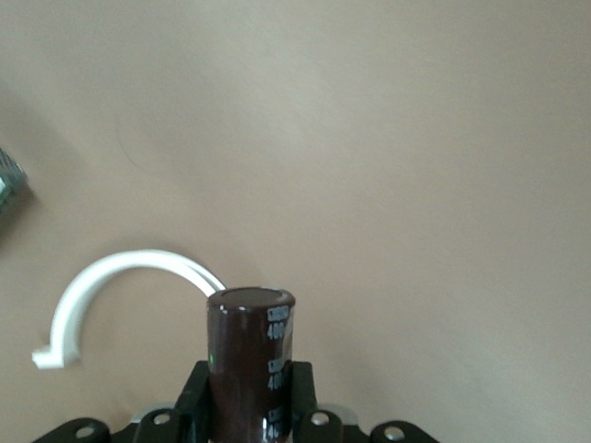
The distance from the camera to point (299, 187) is 33.9 cm.
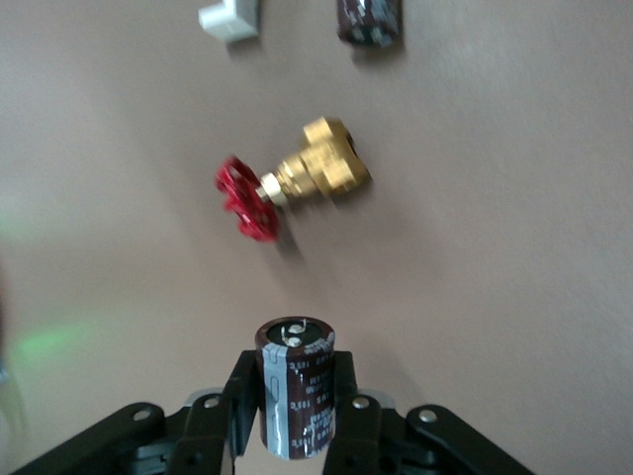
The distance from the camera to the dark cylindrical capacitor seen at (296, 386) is 12.9 cm.
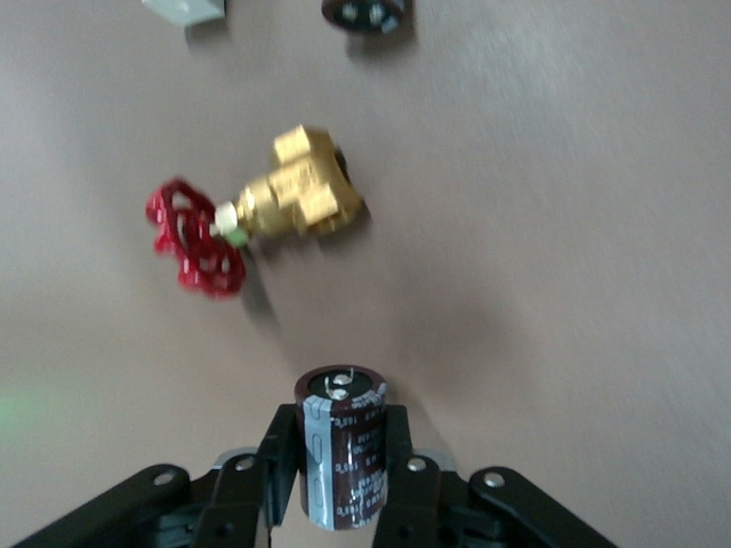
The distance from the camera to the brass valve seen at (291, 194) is 16.3 cm.
